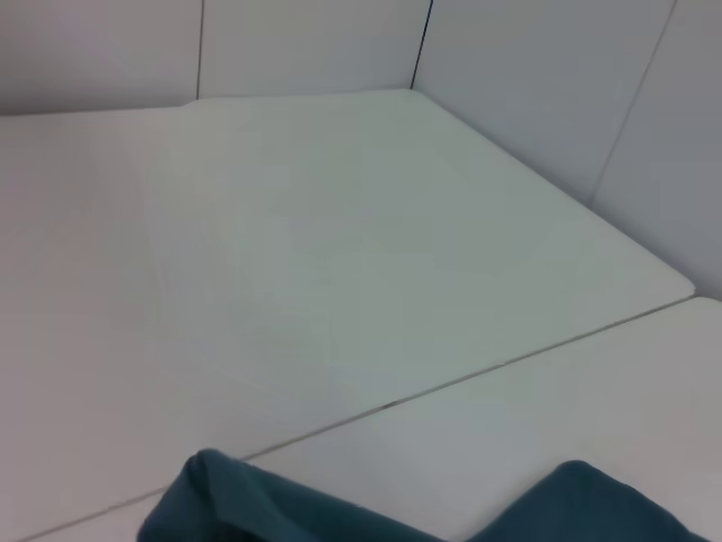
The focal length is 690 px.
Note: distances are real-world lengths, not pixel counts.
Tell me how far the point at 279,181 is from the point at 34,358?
375 millimetres

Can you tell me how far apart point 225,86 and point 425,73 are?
34.4 centimetres

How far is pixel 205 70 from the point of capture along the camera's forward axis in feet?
3.061

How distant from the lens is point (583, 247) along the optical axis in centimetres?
83.6

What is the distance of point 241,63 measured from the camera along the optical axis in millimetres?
957

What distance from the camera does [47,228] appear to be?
0.663 metres

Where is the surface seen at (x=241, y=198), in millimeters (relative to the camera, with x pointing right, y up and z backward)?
(-126, 87, -775)

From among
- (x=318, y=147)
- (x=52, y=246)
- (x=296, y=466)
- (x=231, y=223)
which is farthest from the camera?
(x=318, y=147)

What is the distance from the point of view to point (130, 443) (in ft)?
1.586

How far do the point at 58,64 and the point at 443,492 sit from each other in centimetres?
67.2

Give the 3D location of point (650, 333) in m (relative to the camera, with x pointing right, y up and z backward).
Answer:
(0.307, -0.061, -0.718)

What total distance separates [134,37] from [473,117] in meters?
0.503

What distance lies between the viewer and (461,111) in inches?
42.59

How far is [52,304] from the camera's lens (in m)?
0.581

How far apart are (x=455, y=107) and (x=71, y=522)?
851 mm

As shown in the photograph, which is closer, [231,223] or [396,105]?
[231,223]

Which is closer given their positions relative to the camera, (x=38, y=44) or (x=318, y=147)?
(x=38, y=44)

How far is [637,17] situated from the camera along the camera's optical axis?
81.9 cm

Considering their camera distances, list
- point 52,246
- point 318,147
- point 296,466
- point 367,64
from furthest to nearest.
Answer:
point 367,64 → point 318,147 → point 52,246 → point 296,466

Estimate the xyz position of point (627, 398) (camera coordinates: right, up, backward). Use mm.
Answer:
(248, -111, -628)

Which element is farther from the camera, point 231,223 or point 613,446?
point 231,223

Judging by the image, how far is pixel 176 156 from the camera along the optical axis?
2.705 ft

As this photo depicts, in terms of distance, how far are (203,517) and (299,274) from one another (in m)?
0.303
